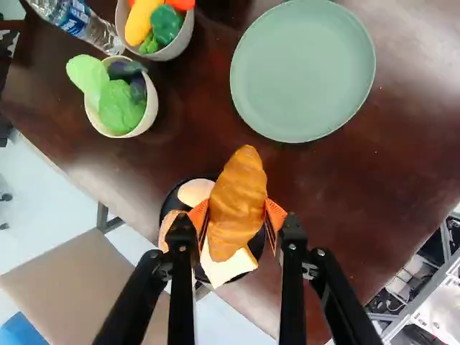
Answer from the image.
Once the photo is flipped top to bottom, which side of the frame holds the green plate at (302, 72), right or left? -> right
Which side of the frame, right or left, holds the green plate at (302, 72)? -> right
